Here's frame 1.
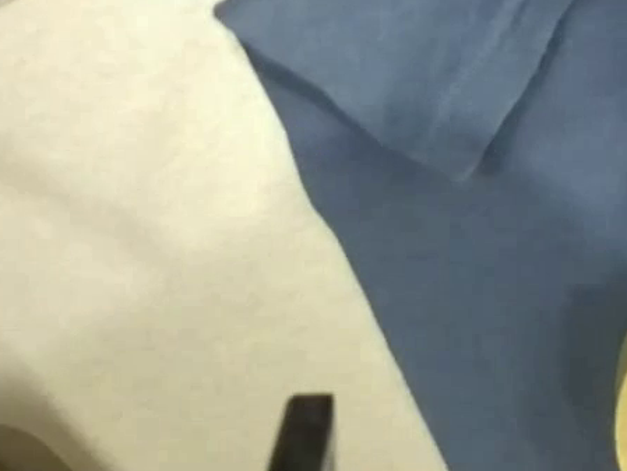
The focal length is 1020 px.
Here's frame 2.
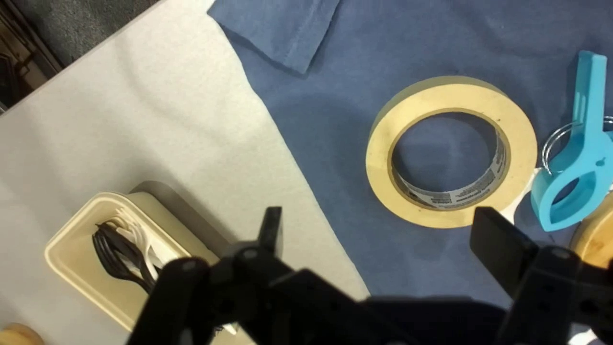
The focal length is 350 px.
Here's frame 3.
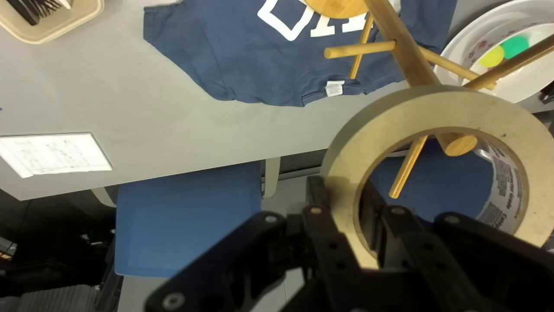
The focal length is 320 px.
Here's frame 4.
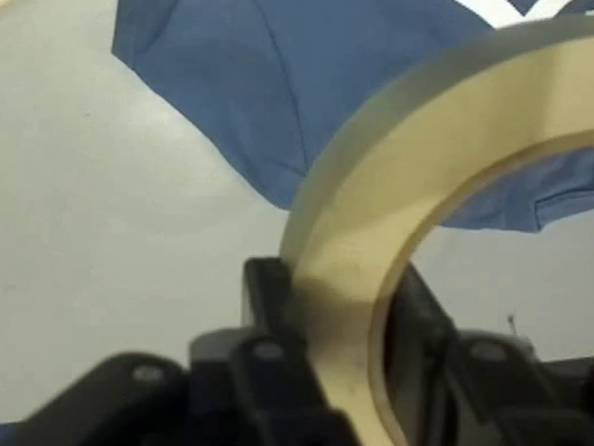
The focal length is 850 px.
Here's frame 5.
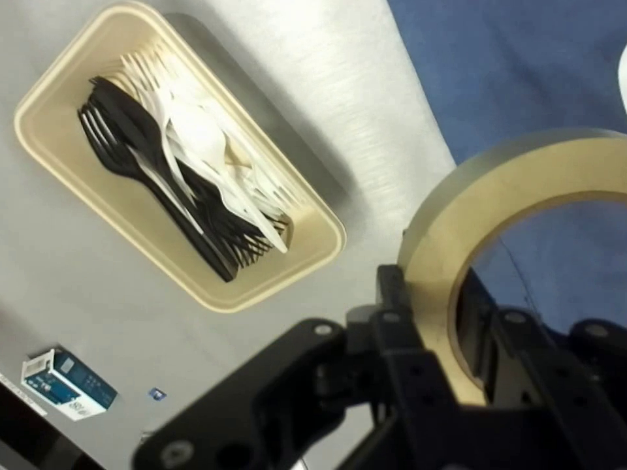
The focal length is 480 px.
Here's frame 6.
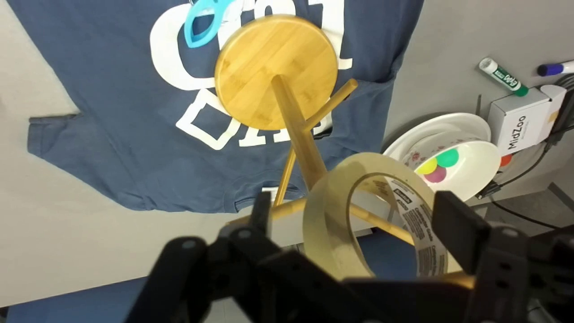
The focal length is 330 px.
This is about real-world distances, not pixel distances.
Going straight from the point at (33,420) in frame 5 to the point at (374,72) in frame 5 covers 83.9 centimetres.
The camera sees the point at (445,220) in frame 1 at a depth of 28.2 centimetres.
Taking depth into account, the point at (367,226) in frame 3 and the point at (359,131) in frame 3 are 4.4 centimetres apart.
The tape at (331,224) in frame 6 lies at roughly 19.3 centimetres from the camera.
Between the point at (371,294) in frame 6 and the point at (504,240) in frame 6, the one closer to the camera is the point at (371,294) in frame 6.
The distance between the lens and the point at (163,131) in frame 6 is 46.5 centimetres.
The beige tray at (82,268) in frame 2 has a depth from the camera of 37.2 centimetres.
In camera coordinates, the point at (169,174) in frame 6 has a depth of 51.9 centimetres.
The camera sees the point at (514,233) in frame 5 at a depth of 37.6 centimetres.
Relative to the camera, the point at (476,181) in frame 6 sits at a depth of 58.6 centimetres.
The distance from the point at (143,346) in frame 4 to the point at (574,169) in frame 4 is 36.1 centimetres.
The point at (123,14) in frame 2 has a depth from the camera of 107.0 centimetres.
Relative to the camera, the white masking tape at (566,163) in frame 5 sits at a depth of 14.0 centimetres.
